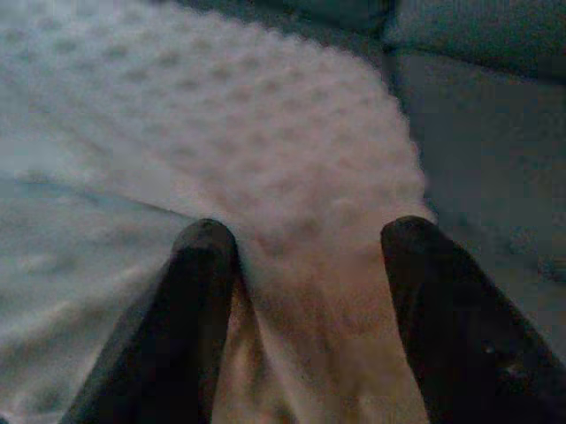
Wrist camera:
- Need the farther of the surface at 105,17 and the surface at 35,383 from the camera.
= surface at 105,17
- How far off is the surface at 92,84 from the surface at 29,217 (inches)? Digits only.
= 2.6
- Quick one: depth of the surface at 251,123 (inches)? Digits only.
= 5.6
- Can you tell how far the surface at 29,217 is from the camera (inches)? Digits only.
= 3.9
